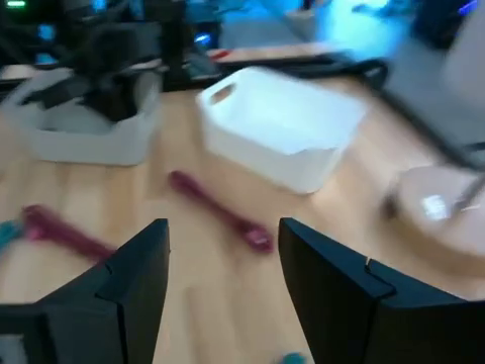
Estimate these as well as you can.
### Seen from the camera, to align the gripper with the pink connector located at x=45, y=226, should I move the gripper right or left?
left

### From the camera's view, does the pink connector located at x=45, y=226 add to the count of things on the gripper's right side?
no

